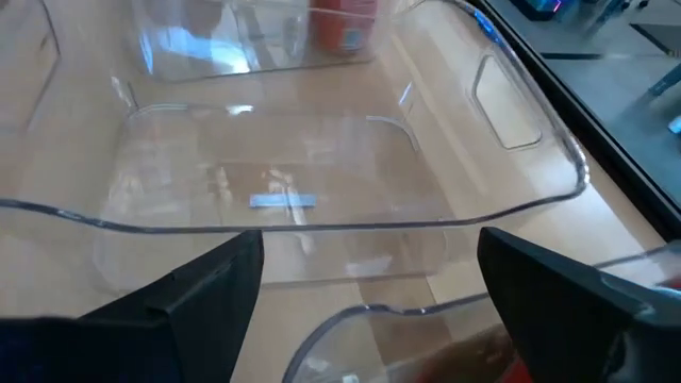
The depth of point (263, 165) is 10.2 inches.
The 3D distance between point (538, 283) and point (463, 159) comes to 9.7 inches.
The straight-line distance between point (433, 176) and point (246, 103) is 6.6 inches.
From the lens, point (246, 103) is about 11.5 inches away.
The distance from the camera to point (538, 283) is 3.2 inches.
